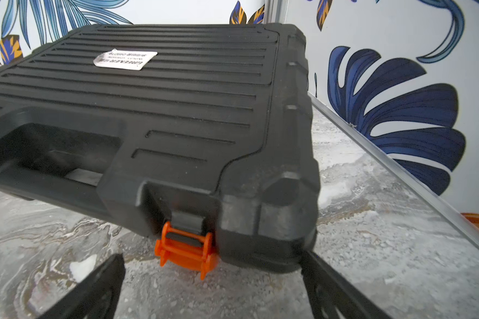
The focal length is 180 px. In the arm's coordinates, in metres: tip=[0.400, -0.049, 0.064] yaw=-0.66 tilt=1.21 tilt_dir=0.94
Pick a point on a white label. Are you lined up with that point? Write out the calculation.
White label: pixel (132, 60)
Where the gripper would land if it went straight down: (220, 288)
Error right in the picture ~ -0.094 m
Error up in the picture ~ 0.189 m
Picture right, in the arm's axes = (cos(yaw), sin(yaw)) = (cos(-0.66), sin(-0.66)) = (0.790, -0.613)
Picture up, in the arm's axes = (-sin(yaw), cos(yaw)) = (0.613, 0.790)
Move = error right * picture right + error up * picture up = -0.094 * (0.790, -0.613) + 0.189 * (0.613, 0.790) = (0.042, 0.207) m
Target = tip + move = (0.400, -0.049) + (0.042, 0.207) = (0.442, 0.158) m
Length of the move = sqrt(0.042**2 + 0.207**2) = 0.211 m
Lined up (within 0.02 m)? 0.211 >= 0.02, so no
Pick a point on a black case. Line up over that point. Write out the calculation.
Black case: pixel (190, 131)
Where the gripper would land if it went straight down: (220, 288)
Error right in the picture ~ -0.016 m
Error up in the picture ~ 0.069 m
Picture right, in the arm's axes = (cos(yaw), sin(yaw)) = (cos(-0.66), sin(-0.66)) = (0.790, -0.613)
Picture up, in the arm's axes = (-sin(yaw), cos(yaw)) = (0.613, 0.790)
Move = error right * picture right + error up * picture up = -0.016 * (0.790, -0.613) + 0.069 * (0.613, 0.790) = (0.030, 0.064) m
Target = tip + move = (0.400, -0.049) + (0.030, 0.064) = (0.430, 0.015) m
Length of the move = sqrt(0.030**2 + 0.064**2) = 0.071 m
Lined up before moving (within 0.02 m)? 0.071 >= 0.02, so no
